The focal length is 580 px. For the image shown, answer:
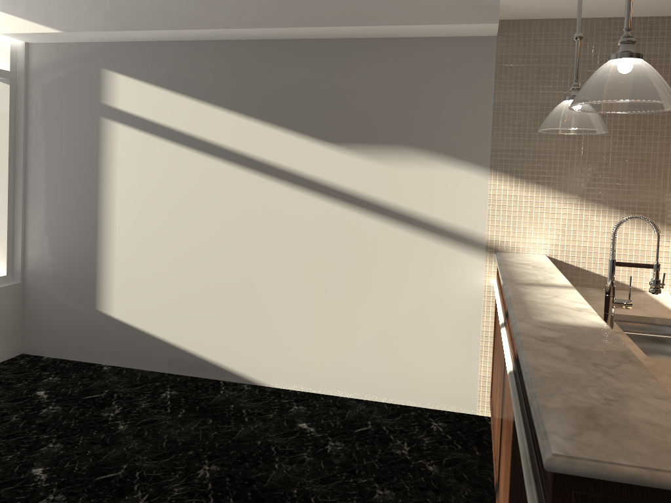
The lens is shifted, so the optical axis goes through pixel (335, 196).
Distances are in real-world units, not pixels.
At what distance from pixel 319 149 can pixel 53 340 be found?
2.65 metres

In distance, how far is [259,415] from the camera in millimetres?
3687

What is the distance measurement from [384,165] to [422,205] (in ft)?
1.23

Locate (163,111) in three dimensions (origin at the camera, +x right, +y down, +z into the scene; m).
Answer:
(-1.28, -0.63, 4.31)

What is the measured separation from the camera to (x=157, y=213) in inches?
171

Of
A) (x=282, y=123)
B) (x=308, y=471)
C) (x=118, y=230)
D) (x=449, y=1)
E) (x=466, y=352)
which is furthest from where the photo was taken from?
(x=118, y=230)

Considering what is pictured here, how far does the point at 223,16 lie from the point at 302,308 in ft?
6.79

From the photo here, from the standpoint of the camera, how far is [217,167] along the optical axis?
4.22 m

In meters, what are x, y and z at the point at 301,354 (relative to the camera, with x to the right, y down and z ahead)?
(-0.24, 1.12, 4.11)

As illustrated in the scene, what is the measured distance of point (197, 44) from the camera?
4.23m

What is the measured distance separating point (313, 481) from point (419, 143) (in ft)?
7.01

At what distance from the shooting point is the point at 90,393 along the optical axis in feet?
12.9

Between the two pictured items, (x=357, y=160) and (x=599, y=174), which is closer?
(x=599, y=174)

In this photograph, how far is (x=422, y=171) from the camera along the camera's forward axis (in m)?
3.87

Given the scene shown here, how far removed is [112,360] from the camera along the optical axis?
4482mm

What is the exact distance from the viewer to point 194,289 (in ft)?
14.1

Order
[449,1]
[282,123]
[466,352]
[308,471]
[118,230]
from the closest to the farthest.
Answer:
[308,471]
[449,1]
[466,352]
[282,123]
[118,230]

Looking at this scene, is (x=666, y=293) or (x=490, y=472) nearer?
(x=490, y=472)

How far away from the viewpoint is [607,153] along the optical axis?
3.59 m

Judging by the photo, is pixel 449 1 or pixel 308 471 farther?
pixel 449 1

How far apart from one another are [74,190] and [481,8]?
129 inches

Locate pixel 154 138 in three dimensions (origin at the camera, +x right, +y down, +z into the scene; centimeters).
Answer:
(-136, -44, 433)

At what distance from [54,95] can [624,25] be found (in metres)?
4.14
